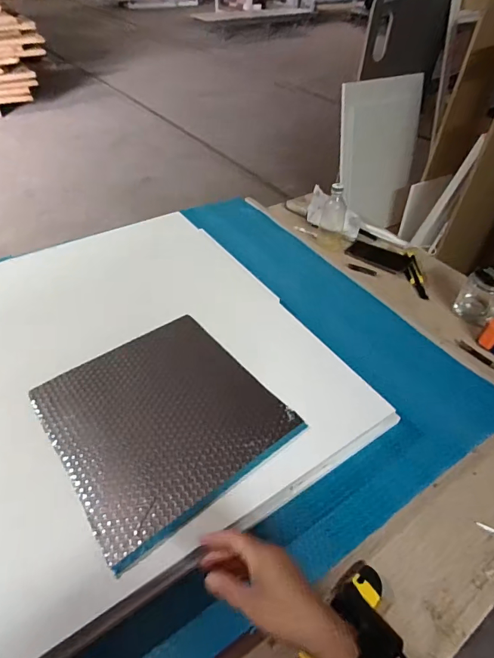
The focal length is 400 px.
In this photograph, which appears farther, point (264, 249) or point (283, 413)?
point (264, 249)

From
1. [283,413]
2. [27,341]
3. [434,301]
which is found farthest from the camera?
[434,301]

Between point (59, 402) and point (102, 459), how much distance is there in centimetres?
14.2

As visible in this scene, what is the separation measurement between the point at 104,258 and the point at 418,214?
2.073 meters

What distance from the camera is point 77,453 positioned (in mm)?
610

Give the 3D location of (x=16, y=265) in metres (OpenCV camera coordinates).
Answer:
(-0.537, -0.148, 0.939)

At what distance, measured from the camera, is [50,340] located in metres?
0.846

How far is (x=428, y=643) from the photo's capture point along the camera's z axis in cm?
51.2

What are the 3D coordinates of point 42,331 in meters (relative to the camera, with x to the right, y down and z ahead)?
(-0.438, 0.006, 0.863)

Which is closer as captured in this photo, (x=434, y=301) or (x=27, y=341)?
(x=27, y=341)

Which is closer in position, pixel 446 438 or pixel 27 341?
pixel 446 438

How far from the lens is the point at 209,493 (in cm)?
57.7

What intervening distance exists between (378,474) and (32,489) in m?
0.539

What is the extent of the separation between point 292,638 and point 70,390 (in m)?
0.515

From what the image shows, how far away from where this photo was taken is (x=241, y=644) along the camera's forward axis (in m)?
0.494

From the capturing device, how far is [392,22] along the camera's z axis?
6.750 ft

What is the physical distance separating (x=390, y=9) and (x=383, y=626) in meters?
2.556

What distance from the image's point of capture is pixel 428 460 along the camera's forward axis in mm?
699

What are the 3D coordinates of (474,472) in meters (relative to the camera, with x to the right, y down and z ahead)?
(0.390, 0.248, 0.693)

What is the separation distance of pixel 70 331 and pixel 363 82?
2115mm

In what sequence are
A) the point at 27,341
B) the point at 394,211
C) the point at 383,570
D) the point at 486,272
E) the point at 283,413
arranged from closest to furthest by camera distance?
the point at 383,570
the point at 283,413
the point at 27,341
the point at 486,272
the point at 394,211

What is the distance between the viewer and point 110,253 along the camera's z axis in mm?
1022

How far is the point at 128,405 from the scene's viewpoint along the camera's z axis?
682 mm
